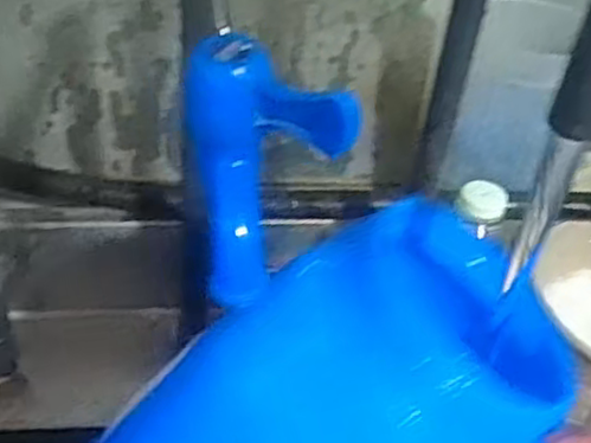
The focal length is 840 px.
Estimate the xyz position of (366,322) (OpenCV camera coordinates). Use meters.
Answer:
(0.027, 0.039, 0.326)

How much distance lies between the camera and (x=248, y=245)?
0.29 m

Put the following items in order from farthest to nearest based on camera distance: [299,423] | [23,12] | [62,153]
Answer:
1. [62,153]
2. [23,12]
3. [299,423]

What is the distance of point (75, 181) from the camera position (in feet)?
2.10

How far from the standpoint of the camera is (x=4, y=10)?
26.74 inches

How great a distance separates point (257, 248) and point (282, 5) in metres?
0.45

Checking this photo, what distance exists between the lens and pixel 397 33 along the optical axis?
2.373ft

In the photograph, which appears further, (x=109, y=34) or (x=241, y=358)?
(x=109, y=34)

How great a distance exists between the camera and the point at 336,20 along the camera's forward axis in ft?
2.34

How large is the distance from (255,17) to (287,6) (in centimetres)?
2.8

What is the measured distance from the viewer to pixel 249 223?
287 mm

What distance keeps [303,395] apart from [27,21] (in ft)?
1.59

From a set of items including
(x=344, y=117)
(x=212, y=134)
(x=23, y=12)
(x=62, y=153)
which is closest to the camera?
(x=344, y=117)

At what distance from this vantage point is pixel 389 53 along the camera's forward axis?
73.9 cm

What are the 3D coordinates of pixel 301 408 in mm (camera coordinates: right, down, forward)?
(2, 72, 323)

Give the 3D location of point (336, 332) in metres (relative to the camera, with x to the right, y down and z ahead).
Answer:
(0.016, 0.043, 0.326)

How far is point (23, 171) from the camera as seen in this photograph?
2.084 ft

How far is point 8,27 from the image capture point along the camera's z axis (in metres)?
0.69

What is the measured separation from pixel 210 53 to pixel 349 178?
557 mm

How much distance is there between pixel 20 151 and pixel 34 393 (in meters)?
0.23

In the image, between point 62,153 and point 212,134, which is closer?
point 212,134

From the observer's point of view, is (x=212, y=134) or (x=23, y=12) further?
(x=23, y=12)

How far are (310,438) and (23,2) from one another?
1.630ft
